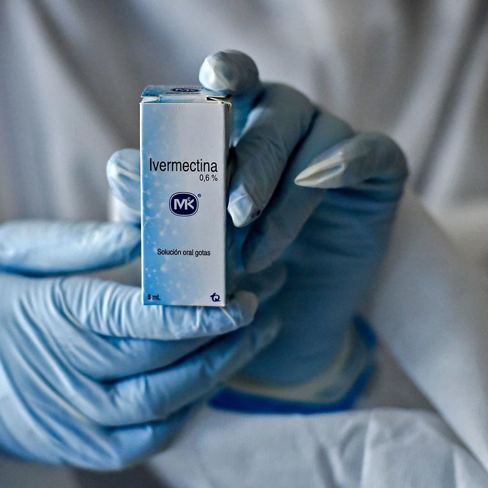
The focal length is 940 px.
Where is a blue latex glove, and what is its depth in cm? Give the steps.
Pixel: (300, 228)
Edges: (248, 56), (339, 405)
Size in the image = sqrt((339 - 248)^2 + (405 - 56)^2) = 361 px
Physical size ≈ 14.5 cm
Distance = focal length * physical size / size in the image = 940 * 14.5 / 361 = 37.8 cm
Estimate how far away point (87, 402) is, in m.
0.371
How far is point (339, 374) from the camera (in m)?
0.420
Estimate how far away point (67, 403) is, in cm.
37.7
